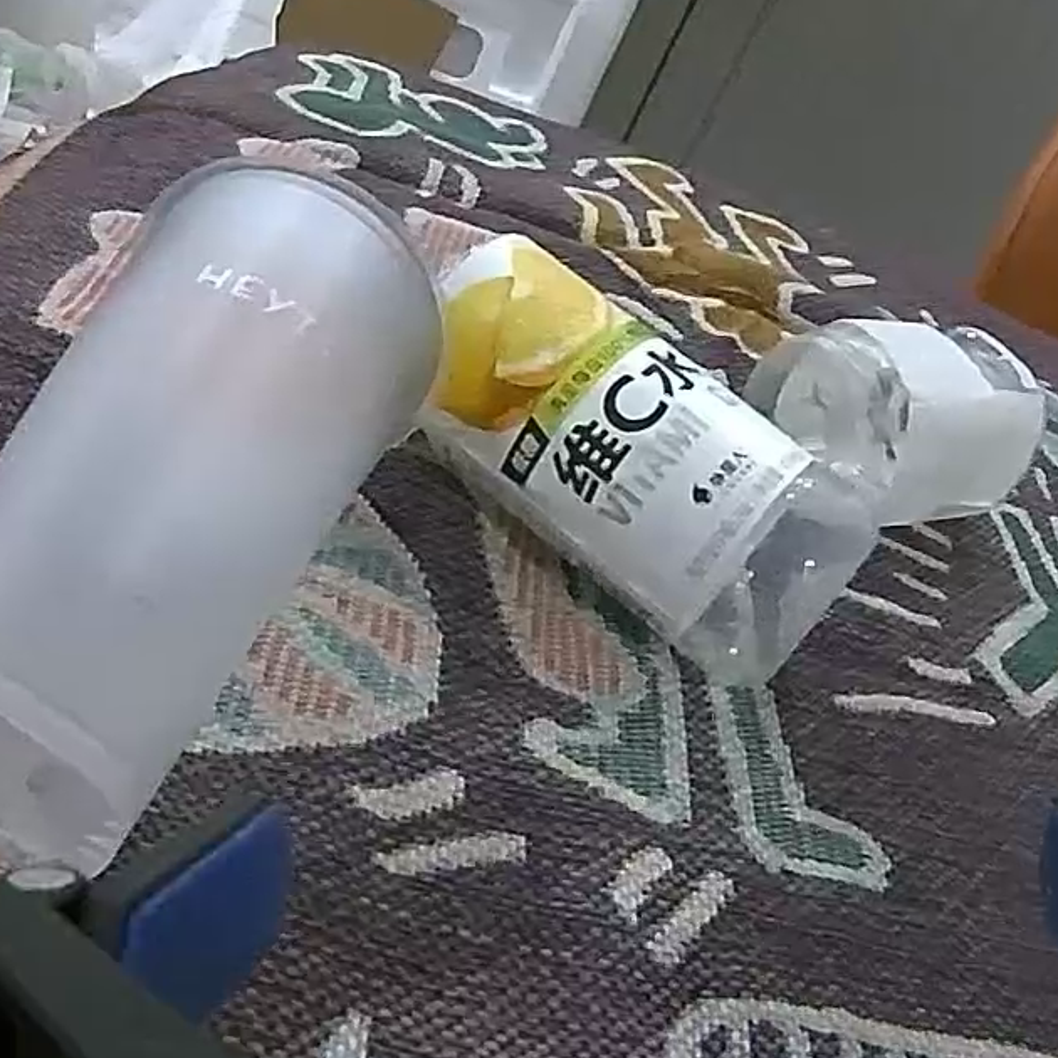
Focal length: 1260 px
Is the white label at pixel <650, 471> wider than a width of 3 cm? Yes
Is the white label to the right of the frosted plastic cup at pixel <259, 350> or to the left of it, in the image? Right
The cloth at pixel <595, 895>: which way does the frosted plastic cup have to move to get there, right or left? Right
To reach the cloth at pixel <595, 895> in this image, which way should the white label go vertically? Down
